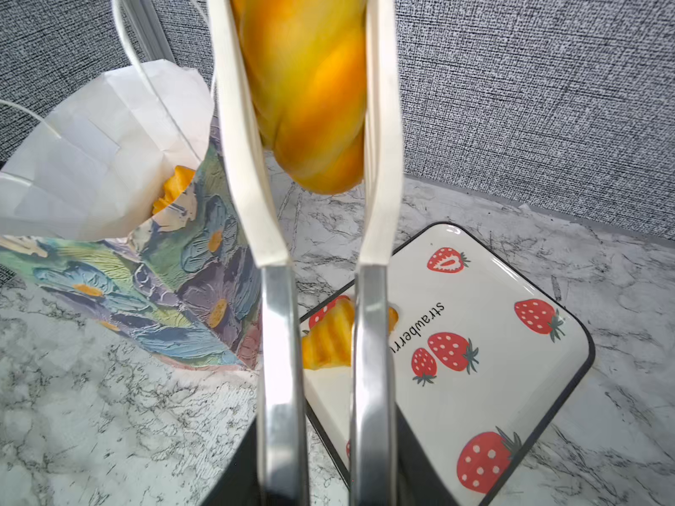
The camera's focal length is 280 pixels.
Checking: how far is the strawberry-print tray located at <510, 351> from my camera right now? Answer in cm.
38.4 cm or so.
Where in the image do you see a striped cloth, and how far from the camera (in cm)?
This photo doesn't show any striped cloth.
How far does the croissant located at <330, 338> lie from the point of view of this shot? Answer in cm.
Depth: 35.2 cm.
